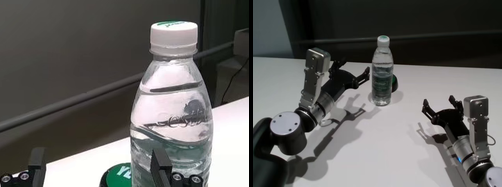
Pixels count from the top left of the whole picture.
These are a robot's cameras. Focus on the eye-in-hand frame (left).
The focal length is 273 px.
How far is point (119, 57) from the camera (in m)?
1.03
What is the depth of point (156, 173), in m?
0.16
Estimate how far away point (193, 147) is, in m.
0.19
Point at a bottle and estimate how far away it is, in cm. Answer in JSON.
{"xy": [170, 116], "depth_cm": 18.8}
